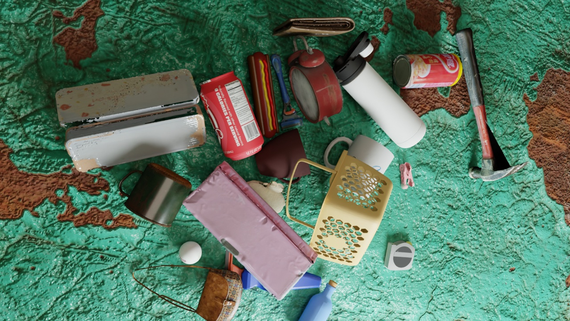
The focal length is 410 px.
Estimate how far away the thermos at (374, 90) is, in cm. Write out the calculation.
Edge pixels: (348, 49), (409, 147)
Actual span parallel to the image plane ~ 22.5 cm
Apparent span = sqrt((409 - 348)**2 + (147 - 49)**2) = 115 px
Depth = focal length * actual span / apparent span = 410 * 22.5 / 115 = 80.2 cm
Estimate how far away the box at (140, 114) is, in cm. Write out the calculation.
Edge pixels: (60, 125), (198, 94)
Actual span parallel to the image plane ~ 23.5 cm
Apparent span = sqrt((198 - 60)**2 + (125 - 94)**2) = 141 px
Depth = focal length * actual span / apparent span = 410 * 23.5 / 141 = 68.3 cm
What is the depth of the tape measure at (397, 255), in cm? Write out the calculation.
Edge pixels: (385, 255), (414, 254)
Actual span parallel to the image plane ~ 6.3 cm
Apparent span = sqrt((414 - 385)**2 + (255 - 254)**2) = 29 px
Depth = focal length * actual span / apparent span = 410 * 6.3 / 29 = 89.1 cm
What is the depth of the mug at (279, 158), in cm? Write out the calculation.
Edge pixels: (279, 134), (295, 183)
Actual span parallel to the image plane ~ 9.3 cm
Apparent span = sqrt((295 - 279)**2 + (183 - 134)**2) = 52 px
Depth = focal length * actual span / apparent span = 410 * 9.3 / 52 = 73.3 cm
